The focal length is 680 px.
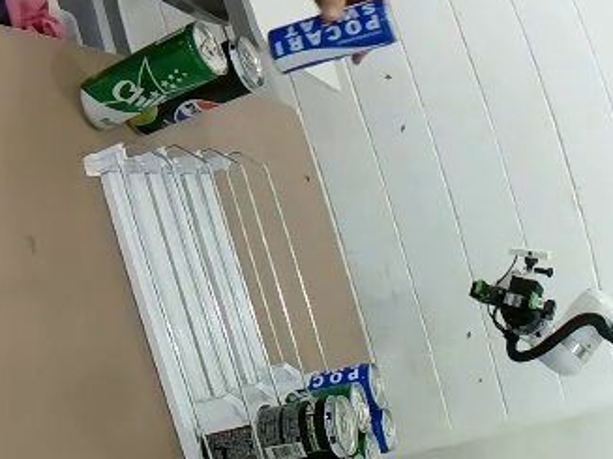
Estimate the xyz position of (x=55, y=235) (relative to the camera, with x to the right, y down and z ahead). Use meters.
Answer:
(-0.194, 0.001, 0.502)

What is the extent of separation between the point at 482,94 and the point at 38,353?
55.42 inches

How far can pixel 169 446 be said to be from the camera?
564mm

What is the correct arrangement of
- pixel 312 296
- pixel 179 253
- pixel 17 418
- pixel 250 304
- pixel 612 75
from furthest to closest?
pixel 612 75, pixel 312 296, pixel 250 304, pixel 179 253, pixel 17 418

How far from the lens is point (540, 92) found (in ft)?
5.209

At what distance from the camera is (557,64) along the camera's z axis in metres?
1.568

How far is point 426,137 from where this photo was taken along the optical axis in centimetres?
168.7

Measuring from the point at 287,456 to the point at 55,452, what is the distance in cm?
20.5

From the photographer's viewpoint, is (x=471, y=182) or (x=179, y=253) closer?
(x=179, y=253)

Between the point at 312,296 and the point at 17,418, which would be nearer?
the point at 17,418

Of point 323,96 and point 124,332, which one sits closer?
point 124,332

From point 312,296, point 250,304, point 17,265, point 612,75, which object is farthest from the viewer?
point 612,75

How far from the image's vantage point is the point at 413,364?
5.768ft

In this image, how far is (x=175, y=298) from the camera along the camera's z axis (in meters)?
0.635

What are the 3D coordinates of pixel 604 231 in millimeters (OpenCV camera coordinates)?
(734, -11, 1570)

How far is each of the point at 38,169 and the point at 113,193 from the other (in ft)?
0.295

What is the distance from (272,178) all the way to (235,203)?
0.182 meters

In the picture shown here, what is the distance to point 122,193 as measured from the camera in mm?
597

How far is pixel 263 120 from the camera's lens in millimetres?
1044

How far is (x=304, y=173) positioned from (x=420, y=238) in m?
0.640

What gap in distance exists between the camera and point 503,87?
161.5 cm

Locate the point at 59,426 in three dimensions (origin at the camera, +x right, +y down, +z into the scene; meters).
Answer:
(-0.175, 0.136, 0.442)

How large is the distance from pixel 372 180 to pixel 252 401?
44.37 inches
